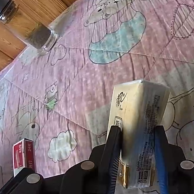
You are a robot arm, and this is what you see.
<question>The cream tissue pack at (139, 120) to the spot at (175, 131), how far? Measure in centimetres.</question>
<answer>8</answer>
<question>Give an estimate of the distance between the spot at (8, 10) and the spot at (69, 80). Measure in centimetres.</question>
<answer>21</answer>
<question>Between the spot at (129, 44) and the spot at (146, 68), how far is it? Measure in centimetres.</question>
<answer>6</answer>
